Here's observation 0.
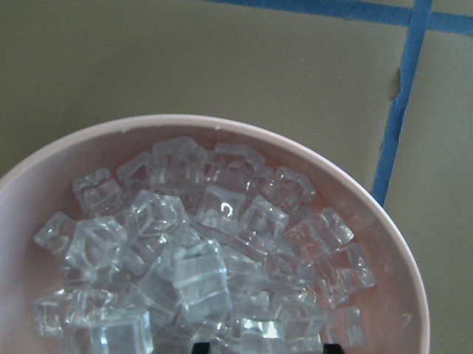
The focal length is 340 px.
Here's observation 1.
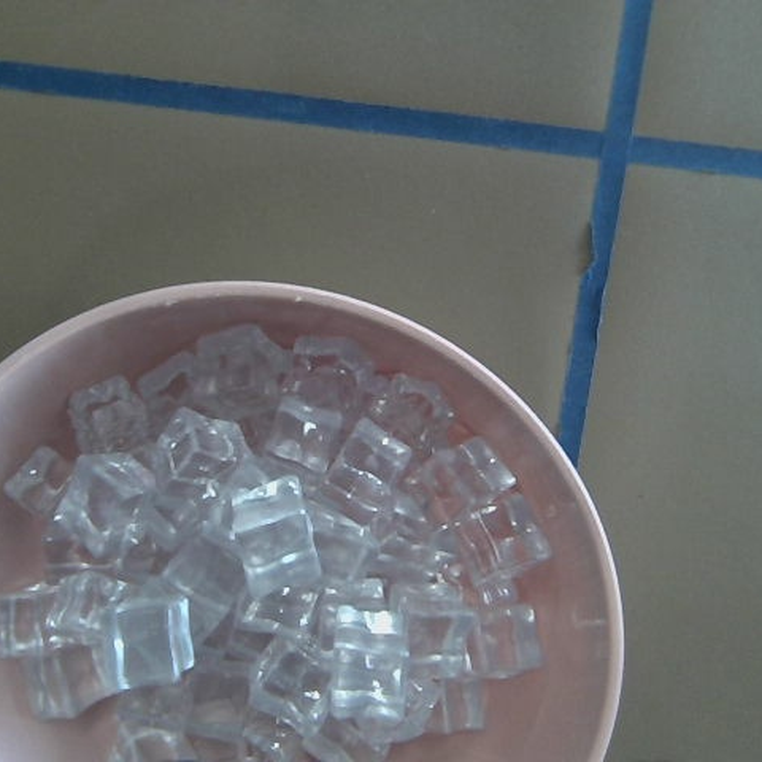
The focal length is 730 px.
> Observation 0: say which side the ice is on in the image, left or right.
left
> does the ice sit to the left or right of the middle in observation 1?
left
